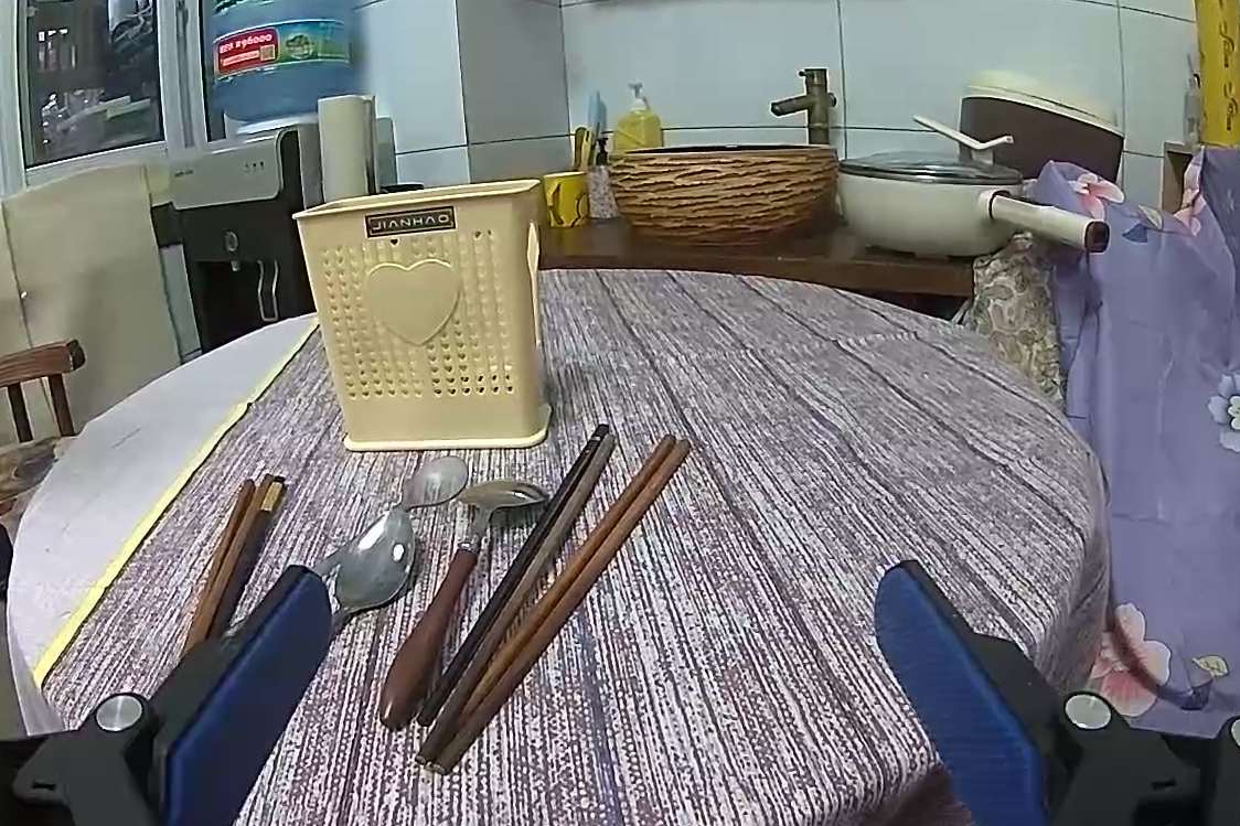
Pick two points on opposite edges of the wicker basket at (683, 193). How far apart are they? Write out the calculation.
Actual size ~ 13.8 cm
Opposite edges: (723, 148), (725, 242)
Size in the image = sqrt((725 - 723)**2 + (242 - 148)**2) = 94 px
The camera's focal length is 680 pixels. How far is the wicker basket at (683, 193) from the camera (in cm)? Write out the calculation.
Depth = focal length * actual size / size in the image = 680 * 13.8 / 94 = 99.8 cm
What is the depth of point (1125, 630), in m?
0.551
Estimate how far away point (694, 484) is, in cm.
35.5
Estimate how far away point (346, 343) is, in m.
0.391
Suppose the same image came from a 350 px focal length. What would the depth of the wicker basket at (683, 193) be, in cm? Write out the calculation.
Depth = focal length * actual size / size in the image = 350 * 13.8 / 94 = 51.4 cm
